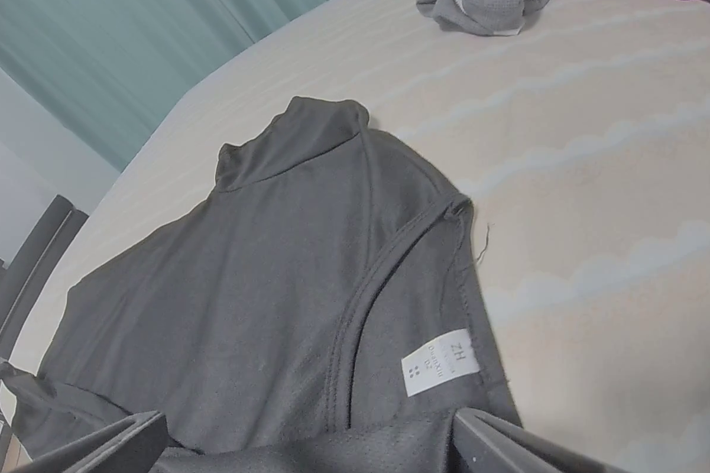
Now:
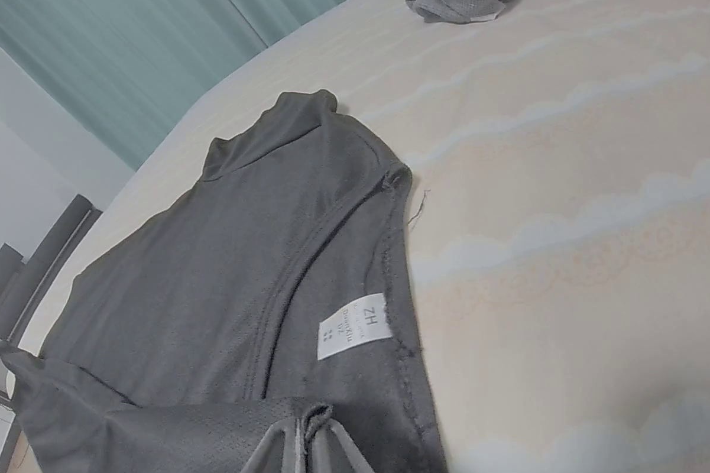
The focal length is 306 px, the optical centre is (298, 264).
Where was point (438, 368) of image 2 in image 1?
[526, 398]
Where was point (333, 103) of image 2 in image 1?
[364, 115]
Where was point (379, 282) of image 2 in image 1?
[460, 318]
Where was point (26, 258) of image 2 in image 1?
[7, 262]
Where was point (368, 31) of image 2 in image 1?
[376, 34]
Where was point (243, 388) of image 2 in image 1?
[331, 427]
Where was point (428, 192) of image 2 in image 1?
[491, 225]
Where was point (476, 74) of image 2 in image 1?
[513, 97]
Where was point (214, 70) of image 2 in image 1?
[199, 65]
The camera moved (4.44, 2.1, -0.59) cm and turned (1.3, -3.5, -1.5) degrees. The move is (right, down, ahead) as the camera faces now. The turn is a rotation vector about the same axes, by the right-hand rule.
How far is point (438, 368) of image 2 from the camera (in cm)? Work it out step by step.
Same point in image 1: (526, 398)
Lens distortion: too large to triangulate
Depth by eye ≈ 9.4 cm
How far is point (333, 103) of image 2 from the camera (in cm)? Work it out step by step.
Same point in image 1: (364, 115)
Lens distortion: too large to triangulate
Depth by eye ≈ 24.6 cm
